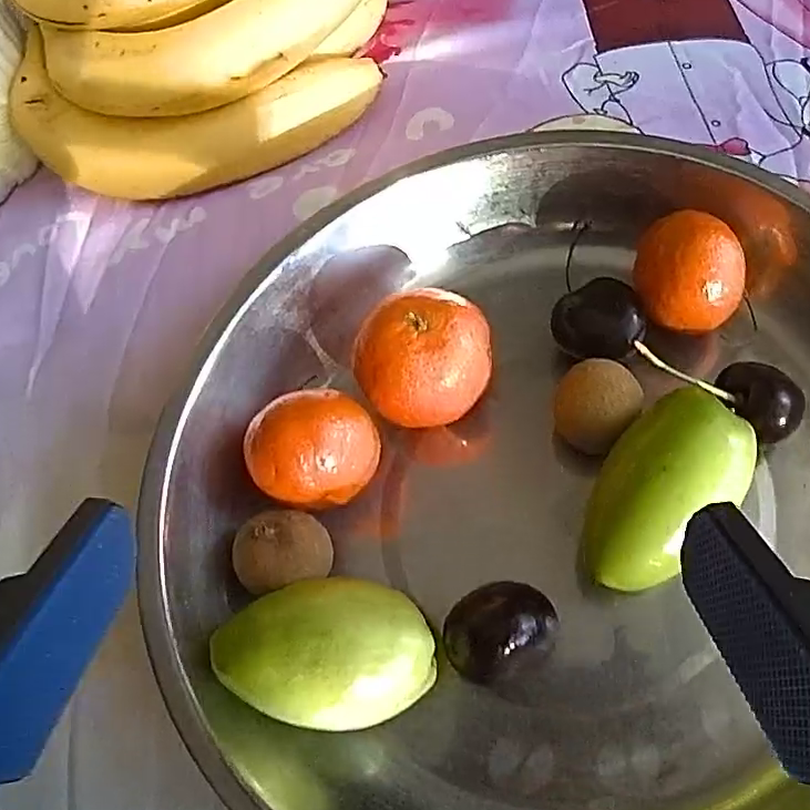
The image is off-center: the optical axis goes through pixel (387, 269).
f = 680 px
### Please state where the green mango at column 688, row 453 is relative to the camera as three numbers (x, y, z) in meters, using axes x right, y forward, z up.
(0.069, 0.151, -0.035)

